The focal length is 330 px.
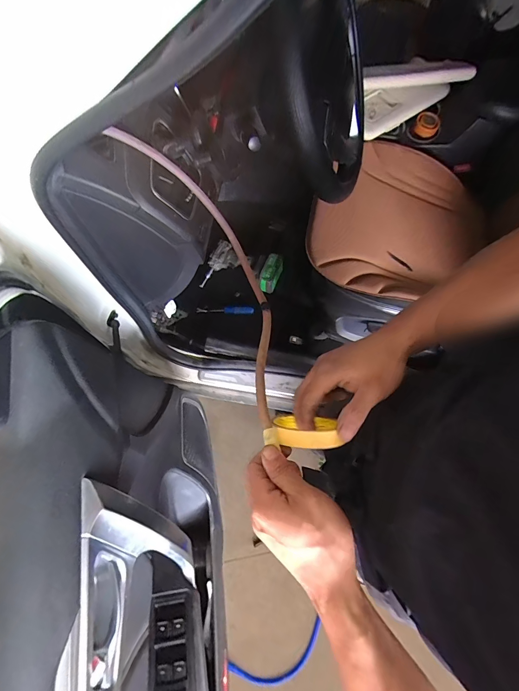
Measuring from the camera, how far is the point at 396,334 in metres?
0.386

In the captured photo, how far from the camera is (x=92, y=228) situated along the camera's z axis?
498 millimetres

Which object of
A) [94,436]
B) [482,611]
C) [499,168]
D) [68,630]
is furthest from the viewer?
[499,168]

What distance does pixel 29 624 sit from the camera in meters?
0.273

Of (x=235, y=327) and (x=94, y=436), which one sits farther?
(x=235, y=327)

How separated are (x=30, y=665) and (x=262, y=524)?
0.704 ft

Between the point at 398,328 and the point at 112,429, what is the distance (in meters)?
0.379

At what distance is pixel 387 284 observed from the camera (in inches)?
32.07

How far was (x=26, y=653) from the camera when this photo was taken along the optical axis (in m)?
0.267

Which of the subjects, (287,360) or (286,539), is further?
(287,360)

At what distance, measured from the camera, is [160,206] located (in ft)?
1.507

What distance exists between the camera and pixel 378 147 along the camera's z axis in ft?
2.941

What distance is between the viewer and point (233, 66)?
0.489 meters

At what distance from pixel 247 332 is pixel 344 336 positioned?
0.346m

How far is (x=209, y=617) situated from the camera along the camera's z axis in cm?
66.9

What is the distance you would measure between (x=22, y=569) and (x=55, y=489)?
65mm

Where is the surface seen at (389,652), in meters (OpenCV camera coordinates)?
(0.100, 0.237, 0.254)

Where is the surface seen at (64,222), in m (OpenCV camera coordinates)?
(-0.263, -0.166, 0.444)

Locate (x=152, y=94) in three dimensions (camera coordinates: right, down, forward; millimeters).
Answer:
(-122, -287, 376)

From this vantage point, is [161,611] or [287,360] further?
[287,360]

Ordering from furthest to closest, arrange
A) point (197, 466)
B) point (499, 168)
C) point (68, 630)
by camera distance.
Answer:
point (499, 168) → point (197, 466) → point (68, 630)

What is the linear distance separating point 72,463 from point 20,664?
155 mm

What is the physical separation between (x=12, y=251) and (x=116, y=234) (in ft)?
0.454
